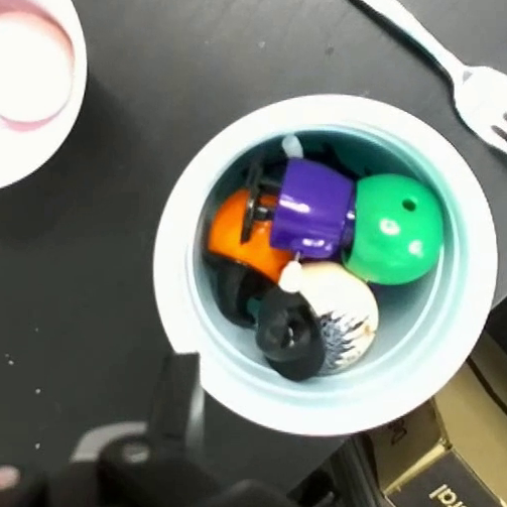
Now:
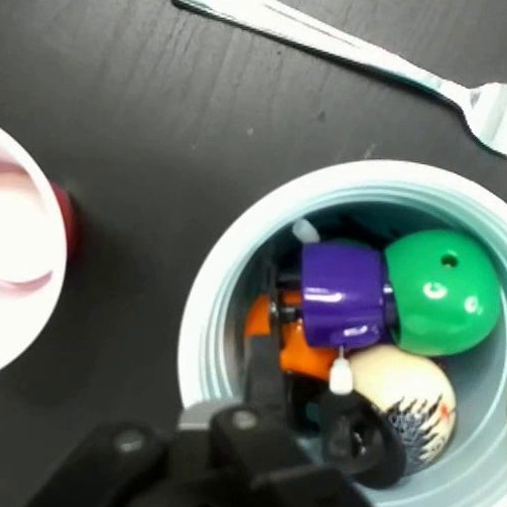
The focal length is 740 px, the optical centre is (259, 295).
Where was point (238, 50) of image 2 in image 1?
out of view
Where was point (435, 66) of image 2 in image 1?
[443, 36]
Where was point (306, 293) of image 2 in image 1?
[282, 199]
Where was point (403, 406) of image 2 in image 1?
[335, 316]
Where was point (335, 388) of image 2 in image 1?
[283, 286]
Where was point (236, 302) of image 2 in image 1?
[219, 192]
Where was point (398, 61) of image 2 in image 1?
[411, 21]
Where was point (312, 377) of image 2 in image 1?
[264, 274]
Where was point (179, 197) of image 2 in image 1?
[181, 85]
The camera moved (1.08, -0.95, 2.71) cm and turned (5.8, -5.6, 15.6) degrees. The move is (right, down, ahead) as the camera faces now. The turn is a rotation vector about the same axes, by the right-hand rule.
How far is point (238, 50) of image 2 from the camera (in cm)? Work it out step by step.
Match in image 1: out of view, so can't triangulate
Depth ≈ 28.8 cm
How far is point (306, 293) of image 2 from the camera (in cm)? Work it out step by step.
Match in image 1: (282, 199)
Lens distortion: small
With the camera's turn undone = (282, 199) rotated by (-5.8, 5.6, -15.6) degrees = (337, 261)
Shift in y = 261 − 293 = -32 px
Pixels from centre = 261 − 295 = -34 px
Depth = (focal length × move down − pixels from centre × move ahead) / shift = (740 × (-0.95) − (-34) × 2.71) / (-32) = (-703 − (-92.14)) / (-32) = -610.86 / (-32) = 19.1 cm
